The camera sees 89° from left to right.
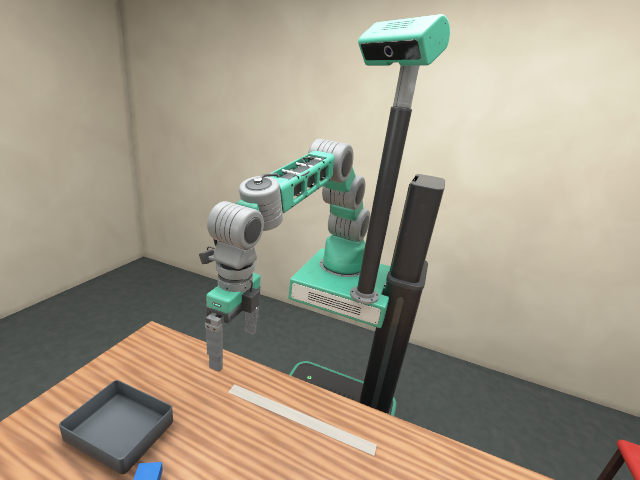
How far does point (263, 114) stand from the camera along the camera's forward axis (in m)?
2.17

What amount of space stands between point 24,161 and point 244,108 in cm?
135.8

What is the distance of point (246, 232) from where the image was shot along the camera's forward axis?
1.769ft

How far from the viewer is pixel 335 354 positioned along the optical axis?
6.970ft

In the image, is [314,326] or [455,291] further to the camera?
[314,326]

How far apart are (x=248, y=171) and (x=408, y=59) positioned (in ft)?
5.88

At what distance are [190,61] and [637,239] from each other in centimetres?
283.1

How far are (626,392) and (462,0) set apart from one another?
236.5 cm

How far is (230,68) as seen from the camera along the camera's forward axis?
7.033 ft

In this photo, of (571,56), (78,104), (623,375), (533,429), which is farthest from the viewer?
(78,104)

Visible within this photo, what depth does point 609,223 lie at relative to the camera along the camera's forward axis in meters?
1.69

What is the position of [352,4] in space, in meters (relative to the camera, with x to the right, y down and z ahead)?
(0.177, -1.281, 1.782)

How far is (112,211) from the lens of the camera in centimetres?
261.0

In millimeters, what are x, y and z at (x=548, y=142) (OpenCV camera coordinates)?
(1165, -497, 1672)

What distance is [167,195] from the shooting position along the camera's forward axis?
2.68m

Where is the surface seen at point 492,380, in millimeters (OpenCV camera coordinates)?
(1093, 890, 2077)

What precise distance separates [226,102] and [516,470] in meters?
2.35

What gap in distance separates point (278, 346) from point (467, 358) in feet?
4.17

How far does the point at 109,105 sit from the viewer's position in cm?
238.2

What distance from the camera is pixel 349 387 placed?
1.56 metres

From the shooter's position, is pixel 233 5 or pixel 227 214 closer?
pixel 227 214

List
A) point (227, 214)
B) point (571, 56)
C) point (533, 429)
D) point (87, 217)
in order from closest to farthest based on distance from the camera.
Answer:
point (227, 214) → point (571, 56) → point (533, 429) → point (87, 217)
